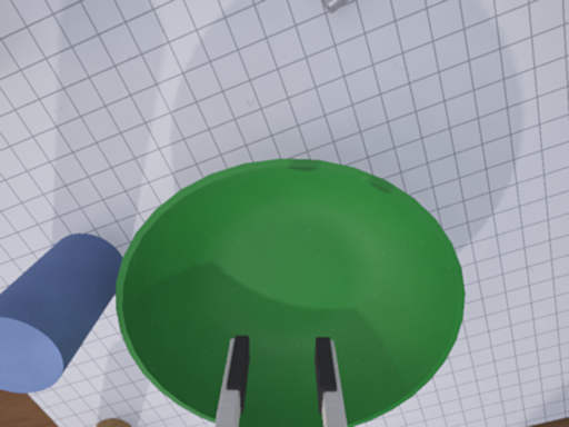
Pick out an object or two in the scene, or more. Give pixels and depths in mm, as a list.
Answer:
- bowl (289,289): 203 mm
- cylinder (55,310): 147 mm

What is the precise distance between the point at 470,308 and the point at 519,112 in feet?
0.36

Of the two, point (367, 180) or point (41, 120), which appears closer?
point (367, 180)

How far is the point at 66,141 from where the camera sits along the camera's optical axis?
0.566 ft

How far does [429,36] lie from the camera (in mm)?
154

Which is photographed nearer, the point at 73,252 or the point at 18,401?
the point at 73,252

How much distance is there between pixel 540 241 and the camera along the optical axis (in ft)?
0.64

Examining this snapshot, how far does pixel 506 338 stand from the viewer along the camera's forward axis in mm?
223

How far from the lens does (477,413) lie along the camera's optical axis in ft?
0.82

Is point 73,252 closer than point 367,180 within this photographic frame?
No

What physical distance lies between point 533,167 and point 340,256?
102 mm

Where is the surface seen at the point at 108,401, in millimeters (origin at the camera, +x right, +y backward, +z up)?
(-116, -246, -124)

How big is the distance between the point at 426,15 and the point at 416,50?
13 millimetres

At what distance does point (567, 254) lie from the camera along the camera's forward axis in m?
0.20

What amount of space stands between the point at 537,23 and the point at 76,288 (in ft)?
0.73

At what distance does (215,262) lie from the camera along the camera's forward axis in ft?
0.64

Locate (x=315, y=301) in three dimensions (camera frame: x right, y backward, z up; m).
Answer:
(0.017, -0.207, -0.049)

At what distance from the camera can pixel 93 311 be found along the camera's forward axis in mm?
167
